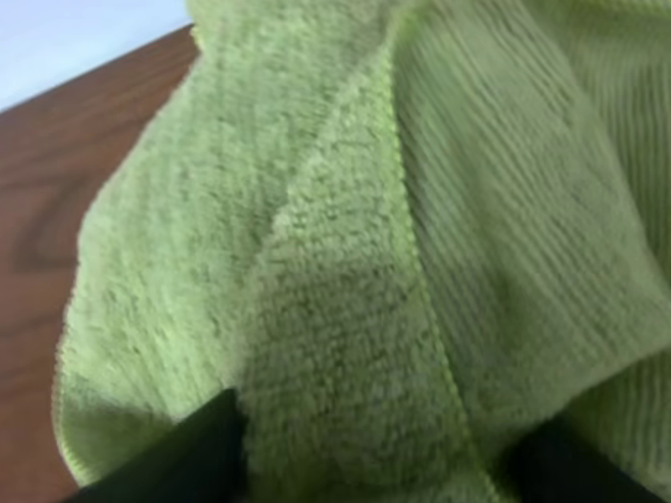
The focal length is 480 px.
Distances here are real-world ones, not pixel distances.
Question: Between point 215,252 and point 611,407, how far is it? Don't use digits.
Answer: three inches

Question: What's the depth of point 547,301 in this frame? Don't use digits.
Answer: three inches

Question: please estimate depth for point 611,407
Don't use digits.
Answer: three inches

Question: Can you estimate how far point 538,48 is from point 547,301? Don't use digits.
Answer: two inches

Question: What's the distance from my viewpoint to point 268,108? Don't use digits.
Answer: four inches

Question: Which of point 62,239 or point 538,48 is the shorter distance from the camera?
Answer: point 538,48

